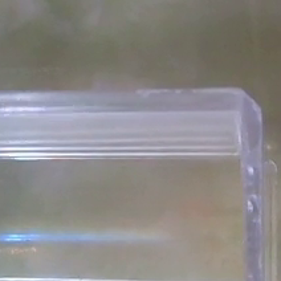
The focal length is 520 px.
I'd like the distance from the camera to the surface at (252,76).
approximately 124 mm
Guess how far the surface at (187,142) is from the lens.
approximately 130 mm
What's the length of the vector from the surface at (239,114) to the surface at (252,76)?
approximately 10 mm
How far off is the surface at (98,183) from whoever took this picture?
approximately 138 mm
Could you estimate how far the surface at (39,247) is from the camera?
approximately 145 mm
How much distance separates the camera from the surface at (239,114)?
approximately 126 mm
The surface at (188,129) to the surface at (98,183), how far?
approximately 28 mm
